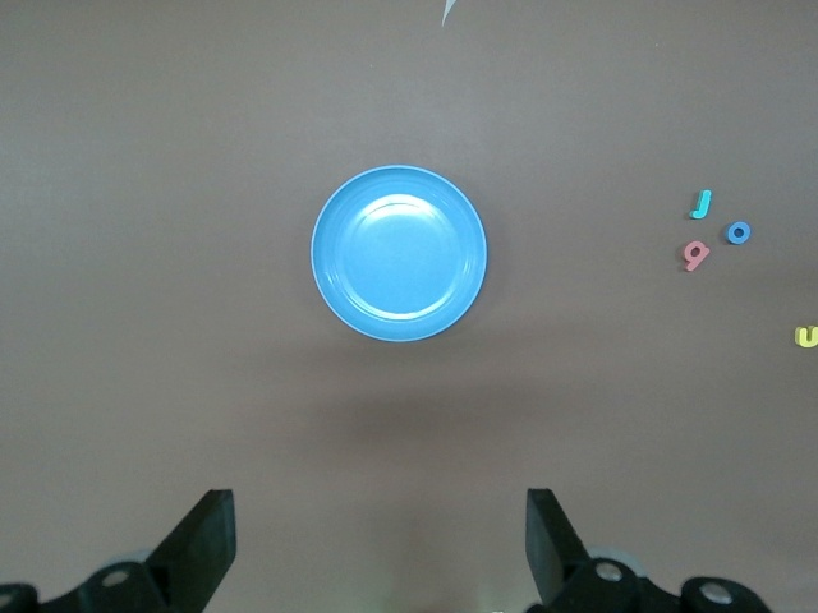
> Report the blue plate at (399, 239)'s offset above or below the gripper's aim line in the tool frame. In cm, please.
Up 11.0 centimetres.
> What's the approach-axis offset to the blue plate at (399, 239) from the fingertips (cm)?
Around 41.7 centimetres.
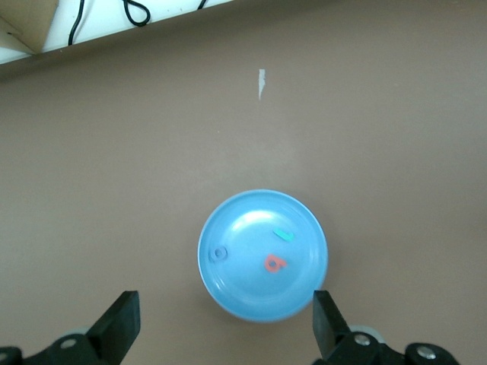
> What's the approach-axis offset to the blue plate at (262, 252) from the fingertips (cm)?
Around 29.6 centimetres.
